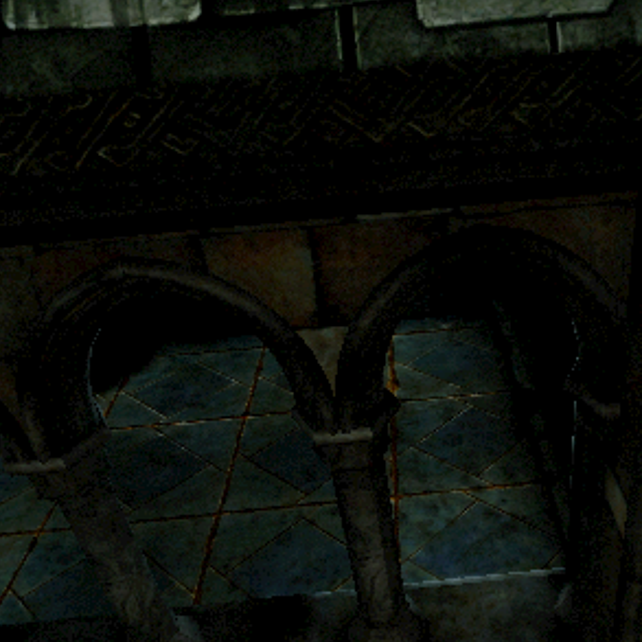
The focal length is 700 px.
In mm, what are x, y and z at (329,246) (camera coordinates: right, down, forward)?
(37, -180, 2013)

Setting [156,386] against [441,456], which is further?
[156,386]

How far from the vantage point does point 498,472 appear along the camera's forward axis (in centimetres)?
530

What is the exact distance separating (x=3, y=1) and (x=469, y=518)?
4163 mm

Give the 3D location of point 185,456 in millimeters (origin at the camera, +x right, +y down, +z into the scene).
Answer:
(-1142, 1225, 6221)

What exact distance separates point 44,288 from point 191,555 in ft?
11.2

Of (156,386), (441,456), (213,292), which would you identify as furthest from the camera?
(156,386)

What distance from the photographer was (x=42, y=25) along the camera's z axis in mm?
1623

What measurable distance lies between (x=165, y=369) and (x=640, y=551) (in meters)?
6.39

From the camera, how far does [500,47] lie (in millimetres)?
1473

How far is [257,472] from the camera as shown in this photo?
230 inches

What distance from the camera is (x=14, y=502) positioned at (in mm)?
6020

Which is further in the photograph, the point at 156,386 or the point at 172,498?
the point at 156,386

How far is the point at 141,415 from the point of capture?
698 centimetres

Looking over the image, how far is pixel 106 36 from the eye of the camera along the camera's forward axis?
160cm

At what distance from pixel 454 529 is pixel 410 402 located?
5.90 ft

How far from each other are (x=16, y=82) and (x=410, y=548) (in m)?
3.89

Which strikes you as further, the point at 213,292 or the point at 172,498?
the point at 172,498

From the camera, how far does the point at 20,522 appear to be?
5764 mm

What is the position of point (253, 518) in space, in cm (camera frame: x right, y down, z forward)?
(-51, 153, 531)

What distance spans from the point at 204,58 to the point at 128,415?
5.86 m

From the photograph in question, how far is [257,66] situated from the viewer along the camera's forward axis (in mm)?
1541

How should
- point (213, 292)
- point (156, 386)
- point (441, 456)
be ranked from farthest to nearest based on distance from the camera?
1. point (156, 386)
2. point (441, 456)
3. point (213, 292)
